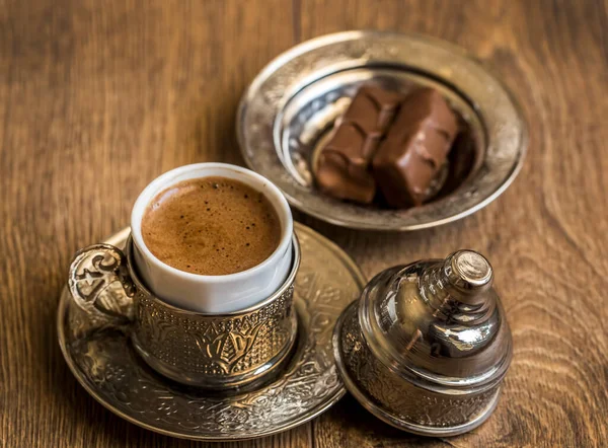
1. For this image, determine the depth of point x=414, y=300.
Estimated at 419 mm.
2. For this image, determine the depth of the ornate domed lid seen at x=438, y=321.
Estimated at 413 mm.
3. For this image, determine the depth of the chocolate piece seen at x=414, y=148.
Estimated at 522 mm.
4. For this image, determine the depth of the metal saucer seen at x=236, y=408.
Estimated at 436 mm.
